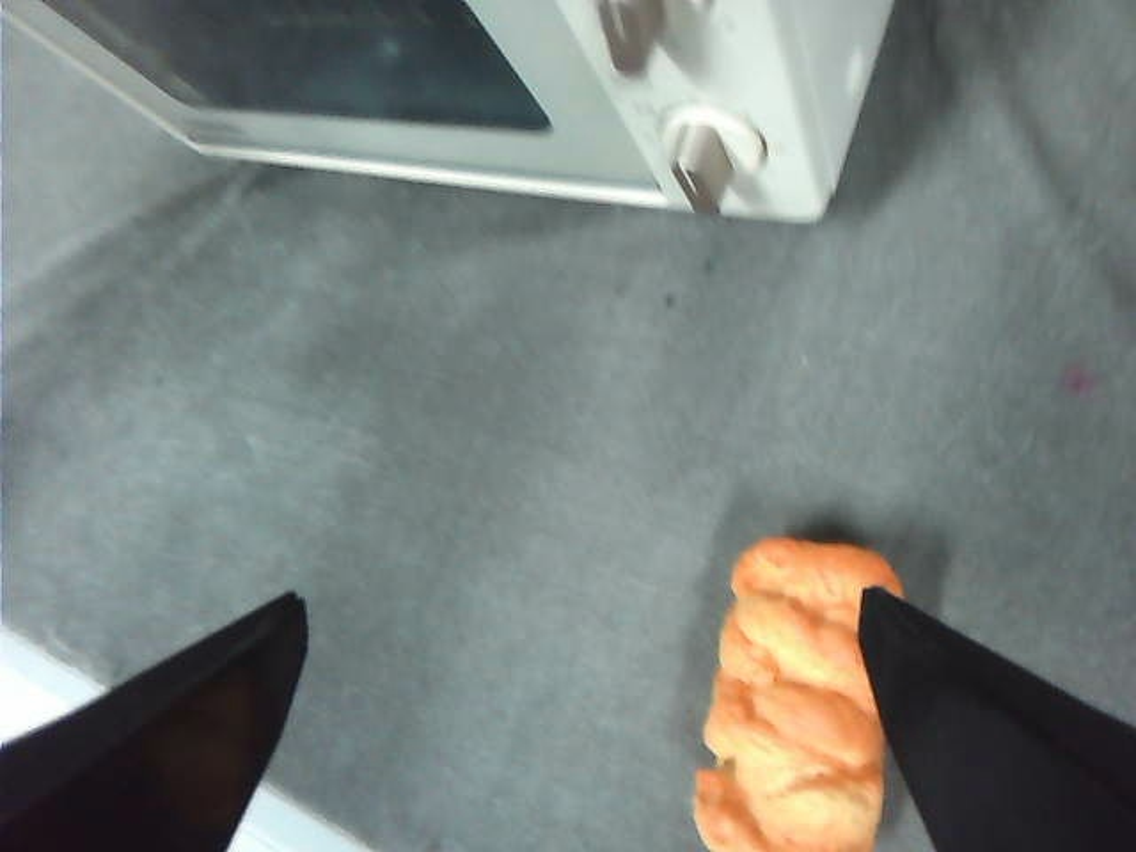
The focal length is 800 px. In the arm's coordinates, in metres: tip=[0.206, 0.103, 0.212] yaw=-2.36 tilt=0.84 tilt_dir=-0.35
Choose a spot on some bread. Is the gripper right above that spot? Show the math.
Bread: at (794, 737)
Where the gripper would land: (791, 677)
Error right in the image ≈ -0.001 m
Error up in the image ≈ -0.018 m
Image right, in the arm's axes = (cos(yaw), sin(yaw)) = (cos(-2.36), sin(-2.36)) = (-0.710, -0.704)
Image up, in the arm's axes = (-sin(yaw), cos(yaw)) = (0.704, -0.710)
Move = error right × image right + error up × image up = -0.001 × (-0.710, -0.704) + (-0.018) × (0.704, -0.710) = (-0.012, 0.013) m
Goal = tip + move = (0.206, 0.103) + (-0.012, 0.013) = (0.194, 0.116) m
Distance to move = √((-0.012)² + 0.013²) = 0.018 m
Lined up (within 0.02 m)? 0.018 < 0.02, so yes
